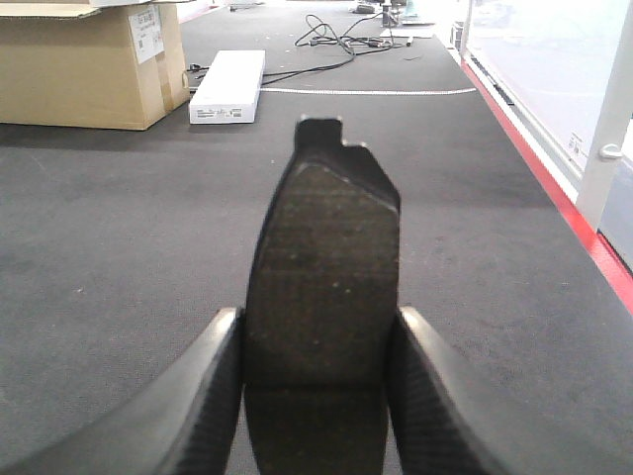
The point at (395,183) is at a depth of 32in.
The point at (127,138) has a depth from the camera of 39in.
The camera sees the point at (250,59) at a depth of 54in.
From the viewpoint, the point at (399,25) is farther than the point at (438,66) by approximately 30in.
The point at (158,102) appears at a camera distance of 42in.
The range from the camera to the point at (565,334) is 19in.
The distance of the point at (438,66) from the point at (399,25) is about 35in.
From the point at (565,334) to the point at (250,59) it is 45in.
